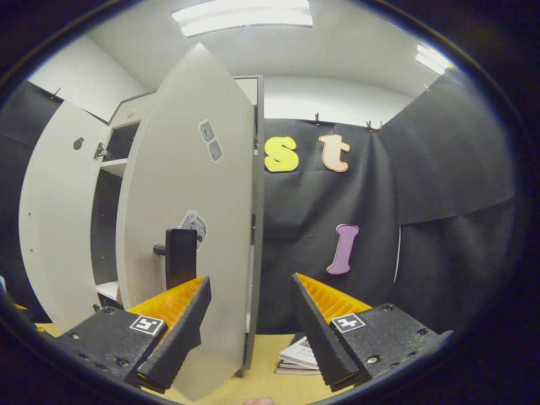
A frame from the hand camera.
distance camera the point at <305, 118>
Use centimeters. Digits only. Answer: 106.4
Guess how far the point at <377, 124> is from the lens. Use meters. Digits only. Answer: 0.951
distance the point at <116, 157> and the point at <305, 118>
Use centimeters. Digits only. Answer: 109.1
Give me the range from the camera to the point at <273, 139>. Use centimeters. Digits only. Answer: 96.9
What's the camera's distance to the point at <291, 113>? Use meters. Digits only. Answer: 1.097
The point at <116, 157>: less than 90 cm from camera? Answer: Yes
